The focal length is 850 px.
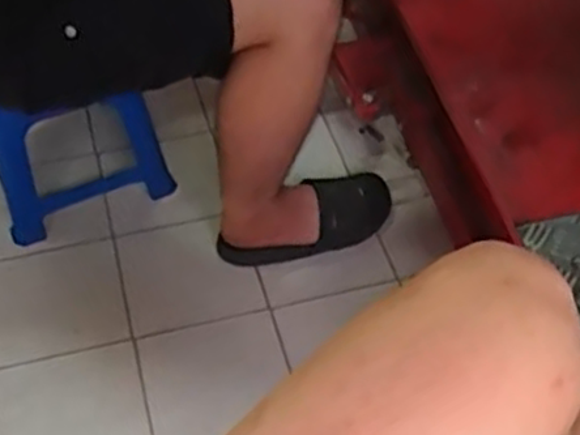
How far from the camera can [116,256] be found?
1.302 metres

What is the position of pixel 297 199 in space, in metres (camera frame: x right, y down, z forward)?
(0.011, -0.026, 1.245)

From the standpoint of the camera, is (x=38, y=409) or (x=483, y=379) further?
(x=38, y=409)

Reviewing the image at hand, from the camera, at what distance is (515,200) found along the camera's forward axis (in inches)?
38.66

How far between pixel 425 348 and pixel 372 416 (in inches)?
1.41

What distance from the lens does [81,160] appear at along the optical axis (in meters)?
1.462

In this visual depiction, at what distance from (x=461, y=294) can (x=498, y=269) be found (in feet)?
0.068

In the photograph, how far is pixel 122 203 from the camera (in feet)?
4.442

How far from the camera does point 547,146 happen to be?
3.301ft

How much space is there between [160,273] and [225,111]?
1.126 feet

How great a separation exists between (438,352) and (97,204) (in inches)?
42.01

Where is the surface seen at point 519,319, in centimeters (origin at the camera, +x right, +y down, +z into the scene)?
(9.5, 4.2, 34.5)

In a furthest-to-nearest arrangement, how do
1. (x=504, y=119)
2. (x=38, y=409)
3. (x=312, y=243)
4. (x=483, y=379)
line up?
(x=312, y=243) > (x=38, y=409) > (x=504, y=119) > (x=483, y=379)

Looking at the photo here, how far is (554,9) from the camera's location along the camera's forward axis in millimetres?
1173

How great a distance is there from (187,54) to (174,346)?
1.328 feet

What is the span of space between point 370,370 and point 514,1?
94.0cm

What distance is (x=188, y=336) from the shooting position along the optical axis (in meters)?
1.187

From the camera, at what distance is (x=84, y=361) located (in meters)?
1.172

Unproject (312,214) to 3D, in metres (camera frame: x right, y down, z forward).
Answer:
(0.035, -0.003, 1.276)

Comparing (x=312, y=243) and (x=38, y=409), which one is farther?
(x=312, y=243)

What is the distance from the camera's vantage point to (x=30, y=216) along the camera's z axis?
1.296 meters

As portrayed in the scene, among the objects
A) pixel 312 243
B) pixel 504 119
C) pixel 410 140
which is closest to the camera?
pixel 504 119

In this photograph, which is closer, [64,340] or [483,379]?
[483,379]
